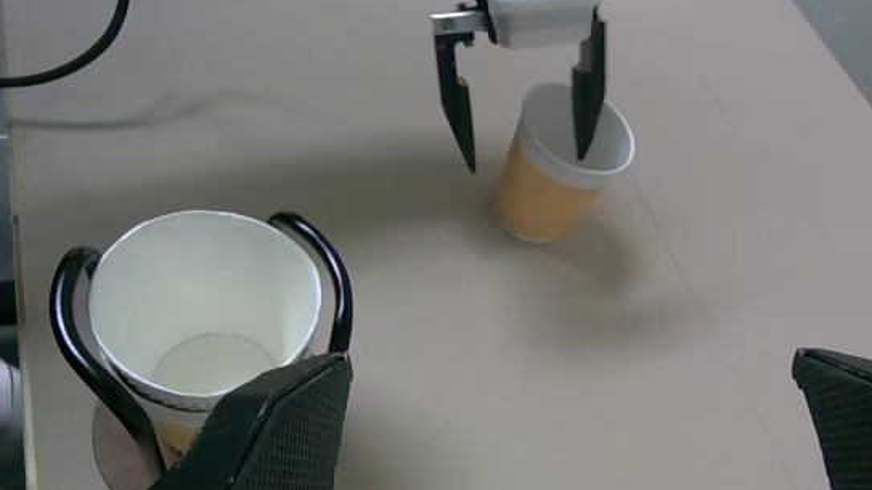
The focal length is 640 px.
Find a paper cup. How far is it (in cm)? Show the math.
Location: (548, 188)
Endpoints: (509, 152), (610, 182)
Apparent size = sqrt((610 - 509)**2 + (182 - 152)**2) = 105 px
Real size ~ 6.6 cm
Distance from the camera = focal length * real size / apparent size = 640 * 6.6 / 105 = 40.2 cm
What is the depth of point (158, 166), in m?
0.361
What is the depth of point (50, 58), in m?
0.371
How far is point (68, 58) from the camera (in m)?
0.376
